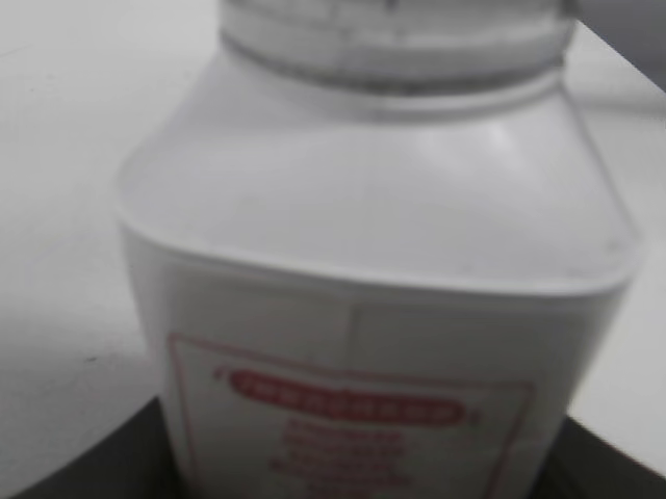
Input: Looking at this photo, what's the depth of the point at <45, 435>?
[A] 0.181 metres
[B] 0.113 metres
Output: B
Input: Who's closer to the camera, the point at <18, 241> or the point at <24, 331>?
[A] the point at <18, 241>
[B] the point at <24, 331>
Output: B
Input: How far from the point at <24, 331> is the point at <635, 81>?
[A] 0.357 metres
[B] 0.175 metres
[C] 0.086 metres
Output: A
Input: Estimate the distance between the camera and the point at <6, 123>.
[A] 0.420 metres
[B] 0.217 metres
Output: B
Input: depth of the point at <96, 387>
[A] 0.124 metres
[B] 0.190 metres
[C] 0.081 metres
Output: A
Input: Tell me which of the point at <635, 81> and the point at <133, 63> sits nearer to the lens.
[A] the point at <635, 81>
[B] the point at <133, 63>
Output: B
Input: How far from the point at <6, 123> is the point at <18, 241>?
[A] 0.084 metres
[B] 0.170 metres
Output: A
